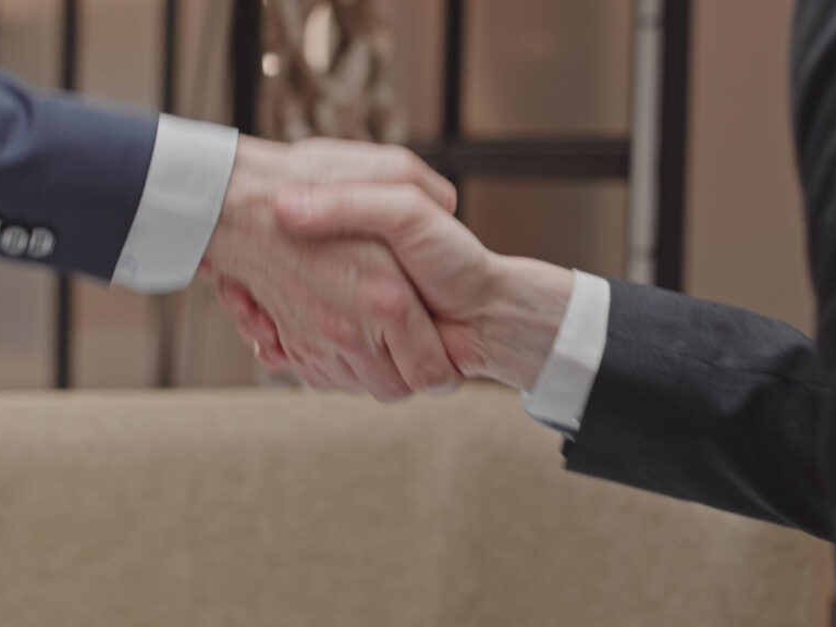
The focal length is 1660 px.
In three-dimensional space, how far apart are the shirt cuff at x=176, y=206 and the spot at x=598, y=430? A rough figure will do.
26 cm
Does the shirt cuff at x=176, y=206 fall at a range of less than 70 cm from the camera?
nope
How far is the spot at x=487, y=320 from me, looking through this camera? A rough figure will do.
97 cm
Estimate depth: the spot at x=666, y=332. A rough figure will do.
90 cm
how far away is the spot at x=300, y=204 from the camera in this shot
A rough figure will do.
93 cm
Say the depth of the spot at x=598, y=430. A rough figure will do.
89 cm
